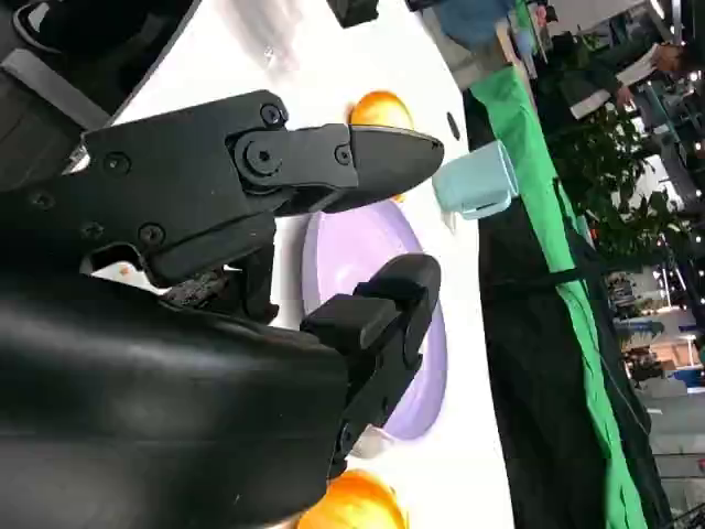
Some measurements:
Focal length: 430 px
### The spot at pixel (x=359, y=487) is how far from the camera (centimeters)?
24.5 centimeters

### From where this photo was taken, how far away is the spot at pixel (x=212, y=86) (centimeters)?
24.2 centimeters

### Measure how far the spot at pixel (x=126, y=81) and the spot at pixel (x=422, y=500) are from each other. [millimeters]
827 millimeters

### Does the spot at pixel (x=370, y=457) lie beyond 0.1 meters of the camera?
yes

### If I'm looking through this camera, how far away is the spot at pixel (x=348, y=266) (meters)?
0.314 meters

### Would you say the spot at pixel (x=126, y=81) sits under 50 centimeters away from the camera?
no

